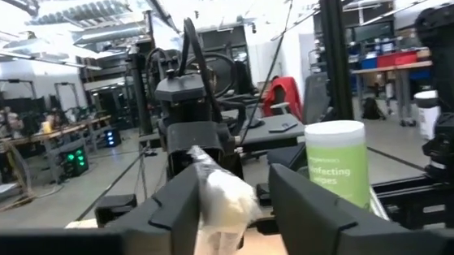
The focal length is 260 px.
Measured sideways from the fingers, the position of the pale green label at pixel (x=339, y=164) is 8.6 inches right.
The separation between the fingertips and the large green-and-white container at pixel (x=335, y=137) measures 16.3 inches.
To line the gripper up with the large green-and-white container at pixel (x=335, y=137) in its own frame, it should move 8.3 inches right and 4.8 inches down.
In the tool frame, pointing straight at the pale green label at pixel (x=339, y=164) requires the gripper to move down.
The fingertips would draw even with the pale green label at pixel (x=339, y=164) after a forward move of 12.7 inches.
